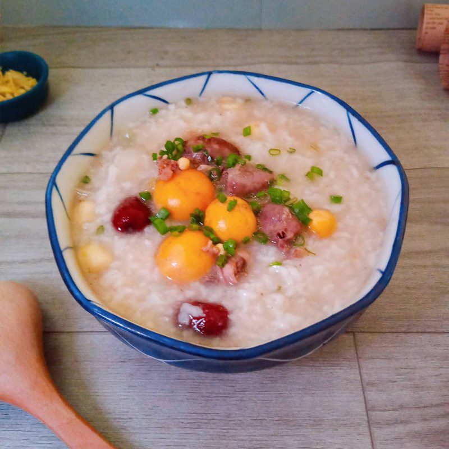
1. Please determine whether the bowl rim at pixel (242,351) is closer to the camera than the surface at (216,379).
yep
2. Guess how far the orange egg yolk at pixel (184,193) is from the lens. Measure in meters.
The orange egg yolk at pixel (184,193) sits about 0.364 m away.
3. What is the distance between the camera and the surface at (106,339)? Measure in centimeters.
Its depth is about 36.7 cm.
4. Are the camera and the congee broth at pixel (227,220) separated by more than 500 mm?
nope
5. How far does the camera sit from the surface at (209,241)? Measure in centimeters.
I'd estimate 34.8 cm.
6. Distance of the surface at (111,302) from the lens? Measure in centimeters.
I'd estimate 34.1 cm.
